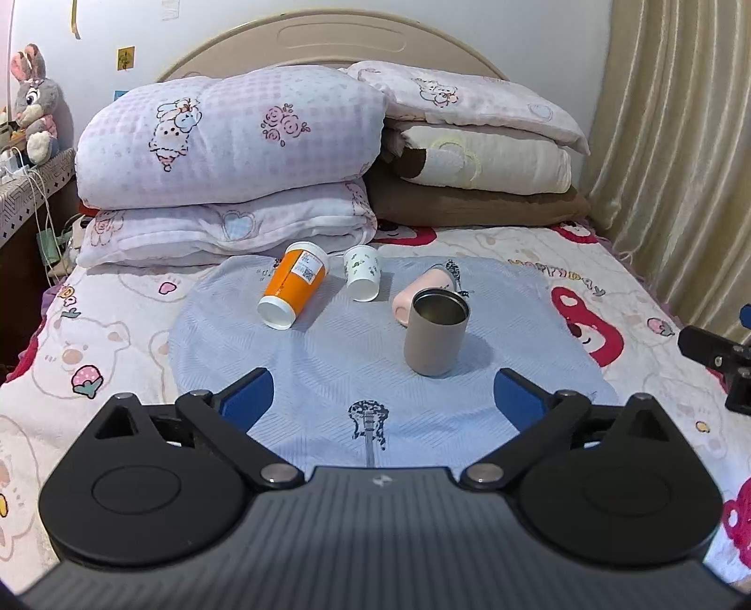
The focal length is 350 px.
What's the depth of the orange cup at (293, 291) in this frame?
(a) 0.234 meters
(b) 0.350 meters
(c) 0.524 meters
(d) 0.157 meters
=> c
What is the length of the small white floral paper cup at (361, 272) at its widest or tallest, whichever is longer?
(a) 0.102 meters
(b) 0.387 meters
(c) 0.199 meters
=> a
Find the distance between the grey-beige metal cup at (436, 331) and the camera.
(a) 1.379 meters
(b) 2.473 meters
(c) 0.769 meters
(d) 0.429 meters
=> d
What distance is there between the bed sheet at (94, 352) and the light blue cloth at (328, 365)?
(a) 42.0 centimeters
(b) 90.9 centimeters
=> a
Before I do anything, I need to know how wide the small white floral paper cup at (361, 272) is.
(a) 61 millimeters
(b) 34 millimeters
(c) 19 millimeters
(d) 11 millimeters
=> a
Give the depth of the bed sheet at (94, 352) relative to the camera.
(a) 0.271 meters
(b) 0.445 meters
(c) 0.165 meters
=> b
